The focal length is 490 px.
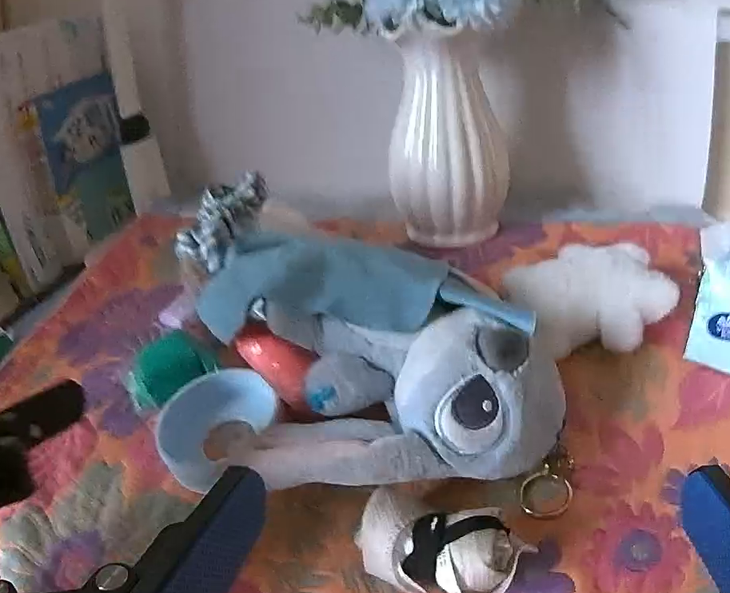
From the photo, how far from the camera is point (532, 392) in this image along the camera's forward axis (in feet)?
0.546

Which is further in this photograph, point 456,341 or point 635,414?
point 635,414

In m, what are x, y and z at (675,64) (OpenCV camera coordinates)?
(0.258, -0.213, 0.336)

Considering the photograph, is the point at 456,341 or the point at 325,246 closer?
the point at 456,341

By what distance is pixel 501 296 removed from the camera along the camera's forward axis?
280 mm

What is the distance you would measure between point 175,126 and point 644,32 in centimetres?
51.8

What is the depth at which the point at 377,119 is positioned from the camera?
46.8 centimetres

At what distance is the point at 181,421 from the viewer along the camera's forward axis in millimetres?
237

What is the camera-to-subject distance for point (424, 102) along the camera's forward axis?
32.7cm

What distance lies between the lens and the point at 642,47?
1.121ft

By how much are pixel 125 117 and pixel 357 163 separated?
10.89 inches

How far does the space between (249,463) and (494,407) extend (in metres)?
0.094

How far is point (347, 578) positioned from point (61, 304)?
38.6cm

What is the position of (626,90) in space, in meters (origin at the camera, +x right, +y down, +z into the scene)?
(0.223, -0.190, 0.368)

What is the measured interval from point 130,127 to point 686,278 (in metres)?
0.560

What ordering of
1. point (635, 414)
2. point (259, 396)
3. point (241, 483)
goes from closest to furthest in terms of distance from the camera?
point (241, 483) → point (635, 414) → point (259, 396)

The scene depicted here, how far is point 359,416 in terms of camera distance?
0.185m

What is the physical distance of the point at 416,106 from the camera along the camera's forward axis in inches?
13.05

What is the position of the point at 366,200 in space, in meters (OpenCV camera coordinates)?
(0.000, -0.095, 0.483)

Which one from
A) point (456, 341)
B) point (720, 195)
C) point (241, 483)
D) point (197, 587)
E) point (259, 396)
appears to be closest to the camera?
point (197, 587)

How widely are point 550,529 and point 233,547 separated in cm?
12.7

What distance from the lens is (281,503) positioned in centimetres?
19.8
